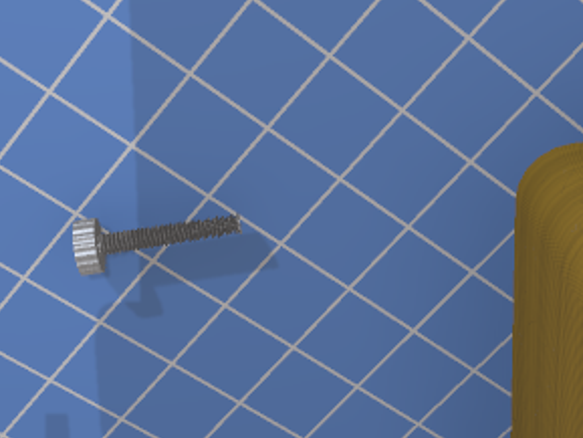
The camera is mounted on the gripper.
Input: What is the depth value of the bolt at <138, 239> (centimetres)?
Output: around 21.0 centimetres
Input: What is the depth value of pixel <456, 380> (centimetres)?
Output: around 24.8 centimetres
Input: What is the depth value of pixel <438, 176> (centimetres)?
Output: around 21.9 centimetres
